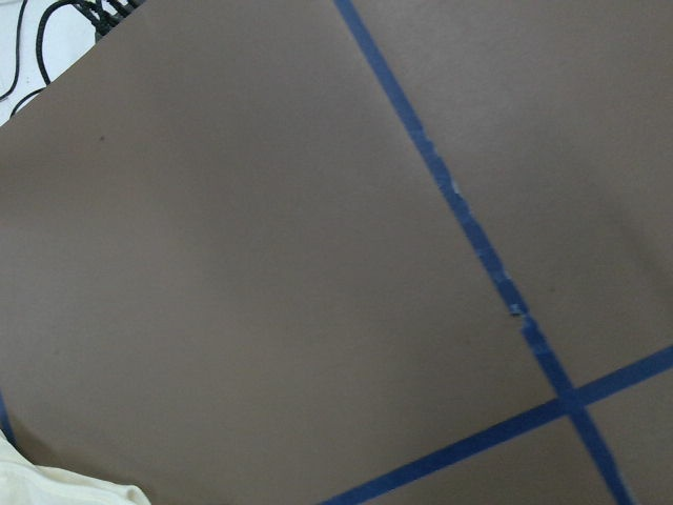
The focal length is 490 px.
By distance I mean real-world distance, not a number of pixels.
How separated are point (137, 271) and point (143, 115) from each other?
0.12 m

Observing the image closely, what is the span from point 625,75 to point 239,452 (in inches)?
13.00

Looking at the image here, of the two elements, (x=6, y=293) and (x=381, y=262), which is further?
(x=6, y=293)

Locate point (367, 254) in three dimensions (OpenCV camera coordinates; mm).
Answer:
(19, 2, 311)

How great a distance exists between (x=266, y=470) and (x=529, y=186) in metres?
0.24

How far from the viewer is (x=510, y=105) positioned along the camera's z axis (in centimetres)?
29.0

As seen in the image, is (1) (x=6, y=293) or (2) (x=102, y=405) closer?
(2) (x=102, y=405)

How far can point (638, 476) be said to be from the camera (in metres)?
0.25

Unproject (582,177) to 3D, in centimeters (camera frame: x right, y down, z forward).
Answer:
(13.7, -4.1, 27.3)

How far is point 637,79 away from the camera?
0.879 ft

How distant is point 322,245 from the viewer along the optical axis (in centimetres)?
32.2

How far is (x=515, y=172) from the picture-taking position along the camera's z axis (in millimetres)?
285

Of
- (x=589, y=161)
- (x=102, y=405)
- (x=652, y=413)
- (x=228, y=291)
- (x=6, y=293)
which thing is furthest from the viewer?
(x=6, y=293)

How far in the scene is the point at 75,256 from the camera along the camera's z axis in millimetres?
394

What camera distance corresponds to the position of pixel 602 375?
0.853 ft

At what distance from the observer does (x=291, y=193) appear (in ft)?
1.09

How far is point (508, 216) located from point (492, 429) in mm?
122

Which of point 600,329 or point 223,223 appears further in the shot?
point 223,223

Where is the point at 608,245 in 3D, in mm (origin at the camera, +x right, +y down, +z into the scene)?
(148, -3, 265)

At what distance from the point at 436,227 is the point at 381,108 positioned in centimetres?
8.7

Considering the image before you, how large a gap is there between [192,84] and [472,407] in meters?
0.30

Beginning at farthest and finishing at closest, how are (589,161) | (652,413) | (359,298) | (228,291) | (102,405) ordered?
(102,405) → (228,291) → (359,298) → (589,161) → (652,413)

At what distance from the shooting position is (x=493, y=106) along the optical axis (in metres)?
0.29
